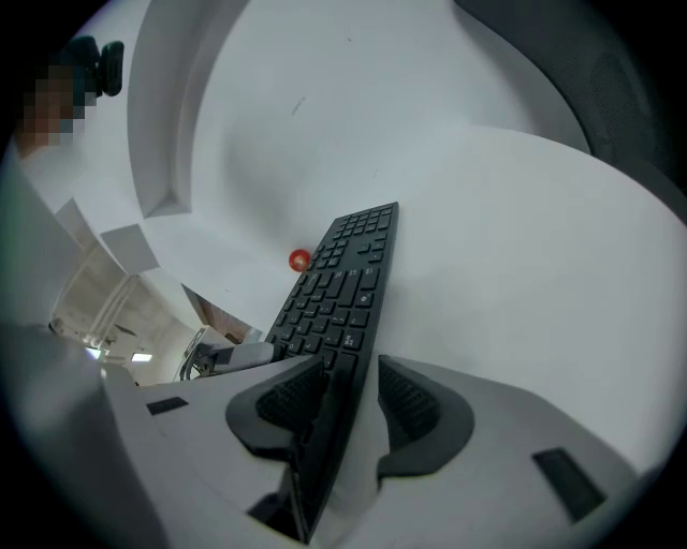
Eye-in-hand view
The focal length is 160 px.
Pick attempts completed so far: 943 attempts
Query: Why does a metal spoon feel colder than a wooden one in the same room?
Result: Metal conducts heat away from your hand faster than wood does, so it feels colder at the same temperature.
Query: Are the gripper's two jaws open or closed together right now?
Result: The two jaws are open, with a gap between them.
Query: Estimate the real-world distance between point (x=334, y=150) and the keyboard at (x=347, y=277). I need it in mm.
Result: Around 346mm
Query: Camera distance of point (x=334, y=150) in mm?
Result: Around 332mm
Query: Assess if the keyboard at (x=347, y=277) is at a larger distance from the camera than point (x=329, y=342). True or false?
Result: True
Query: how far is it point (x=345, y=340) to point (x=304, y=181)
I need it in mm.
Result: Around 430mm
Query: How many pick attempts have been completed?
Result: 943 attempts
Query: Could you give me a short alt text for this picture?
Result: A fisheye view of a gripper reaching over a dark keyboard on a white surface, with a small red round object nearby.
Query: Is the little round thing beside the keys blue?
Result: No, it's red.
